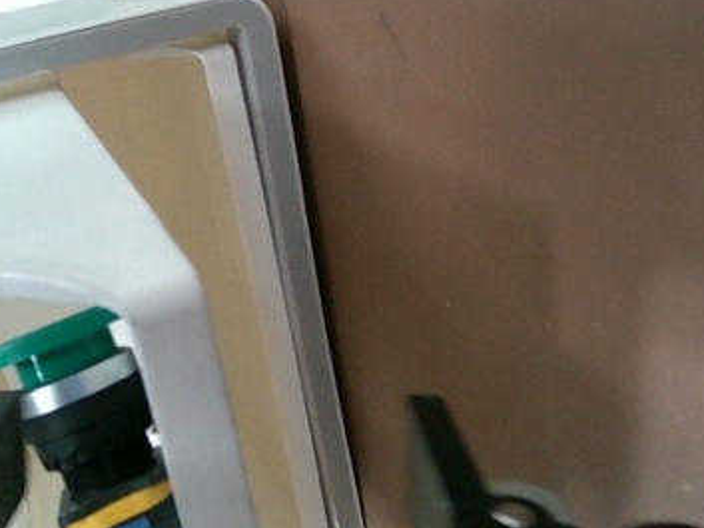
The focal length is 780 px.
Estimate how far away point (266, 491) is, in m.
0.35
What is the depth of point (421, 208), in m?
0.22
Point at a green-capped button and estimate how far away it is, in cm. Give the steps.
Pixel: (70, 345)
Endpoints: (42, 329), (61, 377)
Size in pixels = sqrt((61 - 42)^2 + (377 - 329)^2) = 52 px
True size ≈ 1.2 cm
Distance = focal length * true size / size in pixels = 780 * 1.2 / 52 = 18.0 cm
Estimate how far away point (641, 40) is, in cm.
13.2
